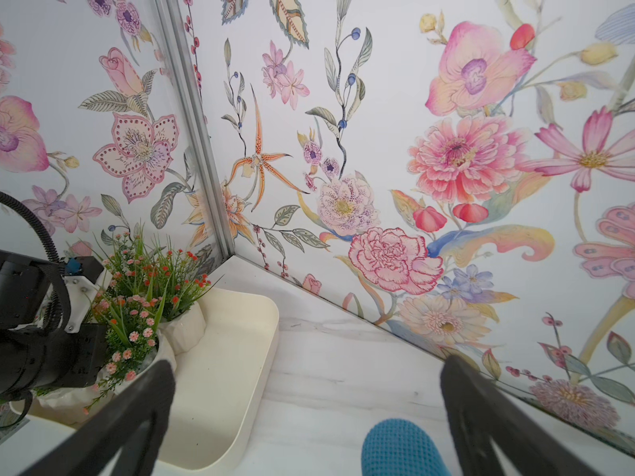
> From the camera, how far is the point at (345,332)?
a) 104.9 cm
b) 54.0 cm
b) 54.0 cm
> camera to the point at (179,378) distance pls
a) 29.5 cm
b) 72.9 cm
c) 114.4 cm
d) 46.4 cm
d) 46.4 cm
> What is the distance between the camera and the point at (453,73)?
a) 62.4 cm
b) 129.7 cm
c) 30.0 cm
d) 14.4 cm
c) 30.0 cm
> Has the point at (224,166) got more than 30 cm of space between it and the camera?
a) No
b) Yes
b) Yes
